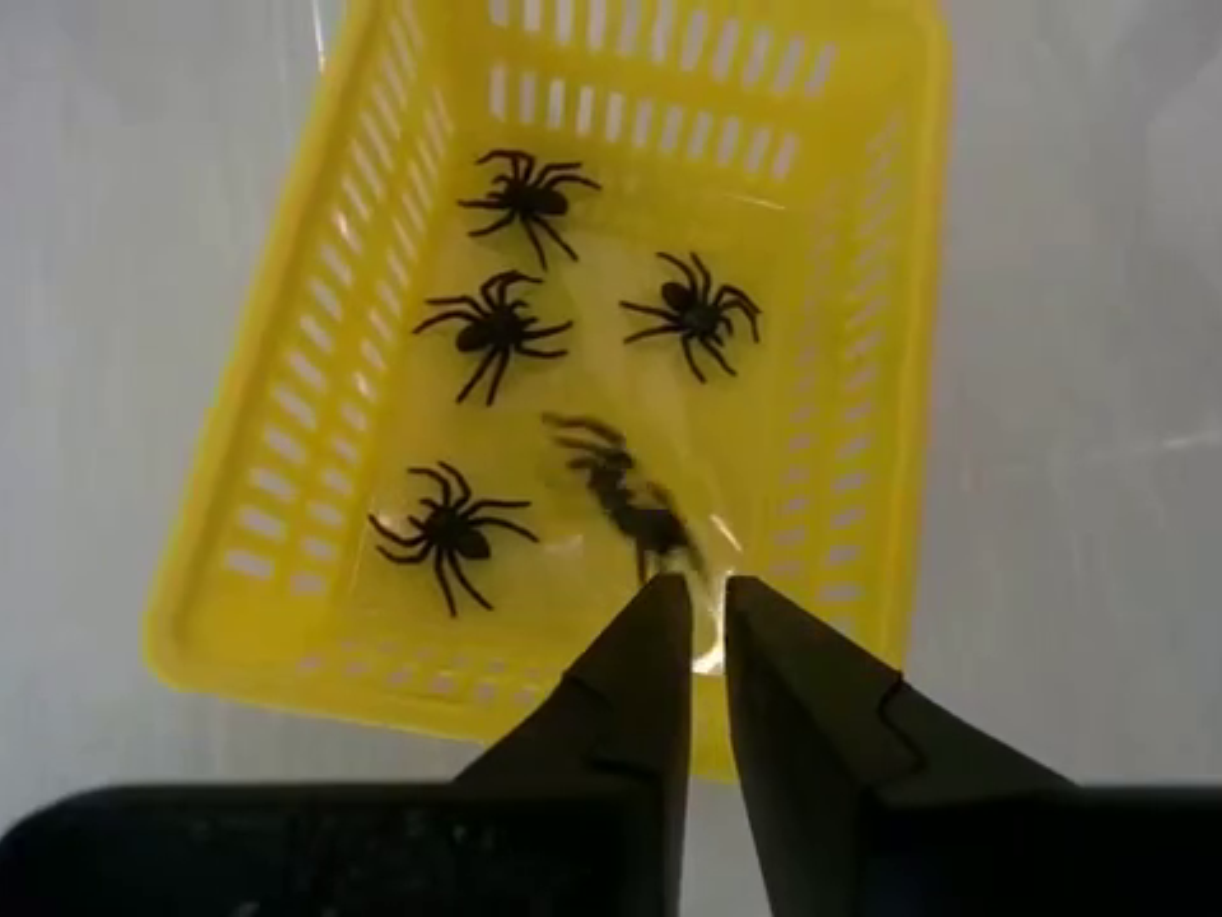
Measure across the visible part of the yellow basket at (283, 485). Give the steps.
Actual size ≈ 11.3 cm
Edge pixels: (236, 343), (925, 383)
Size in the image = √((925 − 236)² + (383 − 343)²) = 690 px
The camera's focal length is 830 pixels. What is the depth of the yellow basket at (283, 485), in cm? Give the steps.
Distance = focal length × actual size / size in the image = 830 × 11.3 / 690 = 13.6 cm
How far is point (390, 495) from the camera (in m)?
0.18
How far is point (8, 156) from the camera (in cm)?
19.0
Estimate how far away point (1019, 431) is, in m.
0.20
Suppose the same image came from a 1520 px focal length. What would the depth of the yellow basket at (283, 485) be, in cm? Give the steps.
Distance = focal length × actual size / size in the image = 1520 × 11.3 / 690 = 24.9 cm
